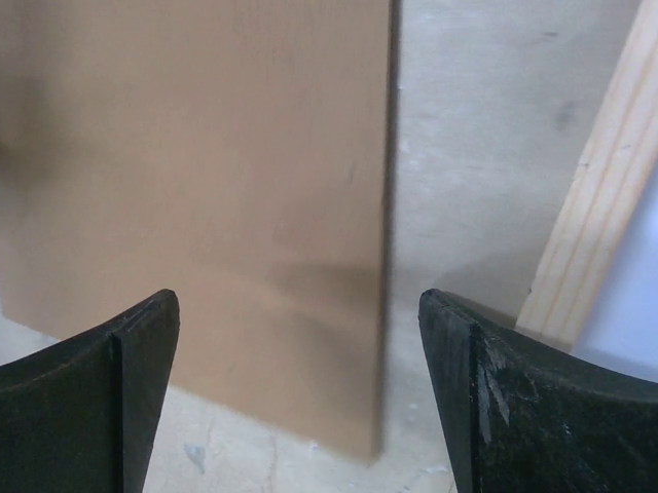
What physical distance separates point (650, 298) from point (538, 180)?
0.043 meters

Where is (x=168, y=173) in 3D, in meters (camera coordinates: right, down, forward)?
(-0.073, -0.033, 0.199)

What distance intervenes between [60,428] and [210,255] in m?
0.125

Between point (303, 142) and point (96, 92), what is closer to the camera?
point (303, 142)

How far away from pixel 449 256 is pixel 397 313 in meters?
0.029

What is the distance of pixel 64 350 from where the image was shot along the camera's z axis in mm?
90

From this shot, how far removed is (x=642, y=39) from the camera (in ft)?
0.371

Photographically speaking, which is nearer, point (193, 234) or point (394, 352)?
point (394, 352)

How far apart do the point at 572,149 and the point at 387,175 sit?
0.177 feet

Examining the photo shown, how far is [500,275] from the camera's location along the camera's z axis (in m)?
0.140

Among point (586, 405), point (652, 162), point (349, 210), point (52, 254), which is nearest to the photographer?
point (586, 405)

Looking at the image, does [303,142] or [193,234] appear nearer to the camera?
[303,142]

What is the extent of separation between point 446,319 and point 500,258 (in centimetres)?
2.8

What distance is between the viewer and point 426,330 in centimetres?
14.7

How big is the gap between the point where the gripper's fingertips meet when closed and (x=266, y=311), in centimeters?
4.2

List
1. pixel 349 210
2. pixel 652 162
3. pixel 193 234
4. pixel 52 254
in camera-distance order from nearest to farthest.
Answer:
pixel 652 162
pixel 349 210
pixel 193 234
pixel 52 254

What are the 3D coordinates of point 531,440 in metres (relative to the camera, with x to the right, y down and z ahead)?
(0.036, 0.035, 0.080)

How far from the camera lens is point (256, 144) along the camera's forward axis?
0.172 metres

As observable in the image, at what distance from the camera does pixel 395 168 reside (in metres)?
0.150

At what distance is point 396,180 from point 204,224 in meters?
0.090

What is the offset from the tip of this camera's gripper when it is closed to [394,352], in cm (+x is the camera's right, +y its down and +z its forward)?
(3.4, 2.1, 1.4)

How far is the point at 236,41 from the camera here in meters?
0.168

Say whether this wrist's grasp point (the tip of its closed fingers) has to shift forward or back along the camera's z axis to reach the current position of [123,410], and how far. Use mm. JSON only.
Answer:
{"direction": "back", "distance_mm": 49}

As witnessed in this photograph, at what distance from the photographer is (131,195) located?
0.705ft

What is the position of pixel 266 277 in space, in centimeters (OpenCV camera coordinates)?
(-2.6, 1.3, 18.3)

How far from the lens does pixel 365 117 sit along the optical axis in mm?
150

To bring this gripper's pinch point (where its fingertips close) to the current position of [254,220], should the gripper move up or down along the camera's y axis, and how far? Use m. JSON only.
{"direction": "up", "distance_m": 0.028}
